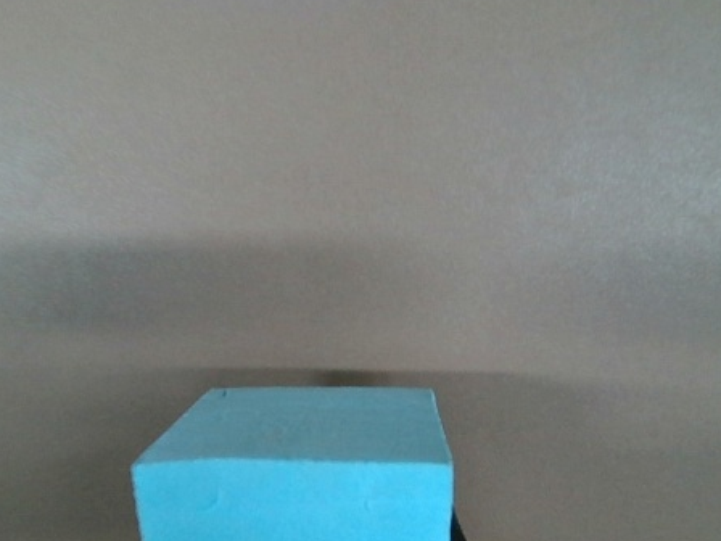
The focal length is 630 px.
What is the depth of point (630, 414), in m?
0.207
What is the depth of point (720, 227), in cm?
19.8
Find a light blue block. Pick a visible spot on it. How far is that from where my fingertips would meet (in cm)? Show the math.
Where the fingertips would meet: pixel (313, 520), depth ~ 16.4 cm
Light blue block: pixel (295, 504), depth ~ 11.1 cm
Ahead = object depth - fingertip depth = 11.1 - 16.4 = -5.3 cm
Right of the fingertips ~ 0.0 cm
Down from the fingertips ~ -2.2 cm
Distance = sqrt(ahead**2 + right**2 + down**2) = sqrt((-5.3)**2 + 0.0**2 + (-2.2)**2) = 5.7 cm
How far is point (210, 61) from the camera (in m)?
0.207
